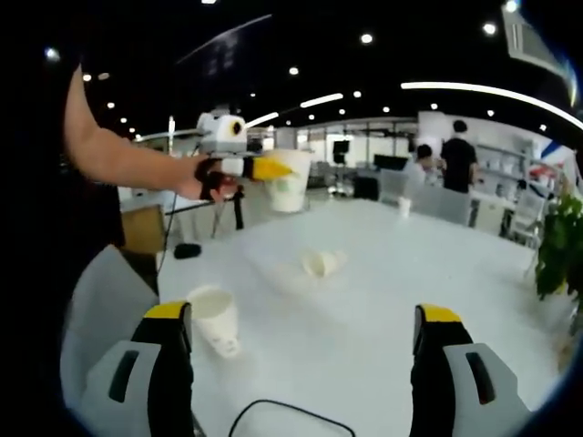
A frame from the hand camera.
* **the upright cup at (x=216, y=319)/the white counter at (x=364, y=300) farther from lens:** the white counter
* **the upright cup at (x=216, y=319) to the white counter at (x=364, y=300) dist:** 294 millimeters
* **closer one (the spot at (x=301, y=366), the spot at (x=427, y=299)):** the spot at (x=301, y=366)
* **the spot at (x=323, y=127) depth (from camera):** 5519 millimeters
